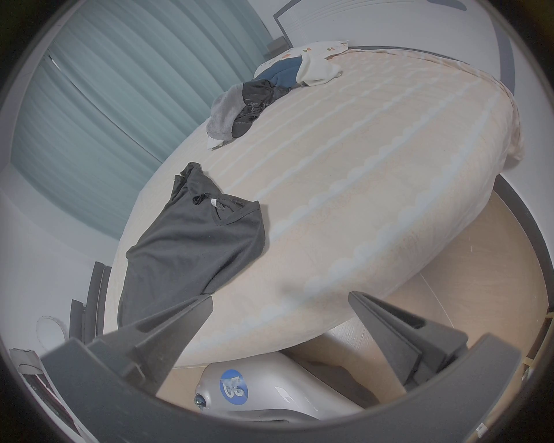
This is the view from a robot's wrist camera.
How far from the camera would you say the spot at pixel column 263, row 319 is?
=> About 14.2 centimeters
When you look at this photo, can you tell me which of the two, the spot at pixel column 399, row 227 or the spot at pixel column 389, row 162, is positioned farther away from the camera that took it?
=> The spot at pixel column 389, row 162
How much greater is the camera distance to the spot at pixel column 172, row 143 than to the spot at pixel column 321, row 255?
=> About 111.1 centimeters
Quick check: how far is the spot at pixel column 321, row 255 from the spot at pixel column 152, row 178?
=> About 146.9 centimeters
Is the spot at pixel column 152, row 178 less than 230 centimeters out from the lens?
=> Yes
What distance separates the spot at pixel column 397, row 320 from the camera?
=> About 4.9 centimeters
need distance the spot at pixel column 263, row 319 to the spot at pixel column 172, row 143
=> About 179.4 centimeters
